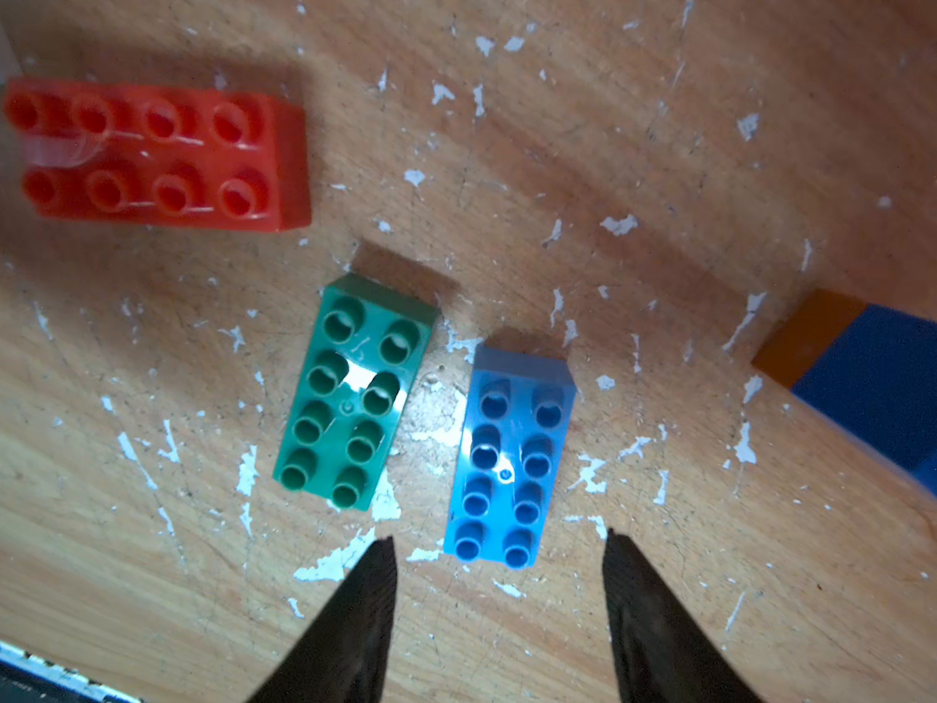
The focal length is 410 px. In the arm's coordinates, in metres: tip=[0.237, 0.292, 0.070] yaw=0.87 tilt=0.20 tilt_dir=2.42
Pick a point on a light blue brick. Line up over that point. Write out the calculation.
Light blue brick: at (508, 457)
Spot straight below the gripper: (503, 465)
Gap right in the image ≈ 0.002 m
Gap up in the image ≈ 0.003 m
Image right, in the arm's axes = (cos(yaw), sin(yaw)) = (cos(0.87), sin(0.87)) = (0.645, 0.764)
Image up, in the arm's axes = (-sin(yaw), cos(yaw)) = (-0.764, 0.645)
Move = gap right × image right + gap up × image up = 0.002 × (0.645, 0.764) + 0.003 × (-0.764, 0.645) = (-0.001, 0.003) m
New position = tip + move = (0.237, 0.292) + (-0.001, 0.003) = (0.236, 0.295) m
Length of the move = √((-0.001)² + 0.003²) = 0.003 m
Lined up before the move (within 0.02 m)? 0.003 < 0.02, so yes
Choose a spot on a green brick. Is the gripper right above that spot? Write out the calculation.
Green brick: at (349, 394)
Spot straight below the gripper: (503, 465)
Gap right in the image ≈ -0.046 m
Gap up in the image ≈ 0.023 m
Image right, in the arm's axes = (cos(yaw), sin(yaw)) = (cos(0.87), sin(0.87)) = (0.645, 0.764)
Image up, in the arm's axes = (-sin(yaw), cos(yaw)) = (-0.764, 0.645)
Move = gap right × image right + gap up × image up = -0.046 × (0.645, 0.764) + 0.023 × (-0.764, 0.645) = (-0.047, -0.020) m
New position = tip + move = (0.237, 0.292) + (-0.047, -0.020) = (0.190, 0.272) m
Length of the move = √((-0.047)² + (-0.020)²) = 0.051 m
Lined up (within 0.02 m)? 0.051 ≥ 0.02, so no
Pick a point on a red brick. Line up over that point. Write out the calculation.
Red brick: at (159, 156)
Spot straight below the gripper: (503, 465)
Gap right in the image ≈ -0.088 m
Gap up in the image ≈ 0.084 m
Image right, in the arm's axes = (cos(yaw), sin(yaw)) = (cos(0.87), sin(0.87)) = (0.645, 0.764)
Image up, in the arm's axes = (-sin(yaw), cos(yaw)) = (-0.764, 0.645)
Move = gap right × image right + gap up × image up = -0.088 × (0.645, 0.764) + 0.084 × (-0.764, 0.645) = (-0.121, -0.013) m
New position = tip + move = (0.237, 0.292) + (-0.121, -0.013) = (0.116, 0.279) m
Length of the move = √((-0.121)² + (-0.013)²) = 0.122 m
Lined up before the move (within 0.02 m)? 0.122 ≥ 0.02, so no
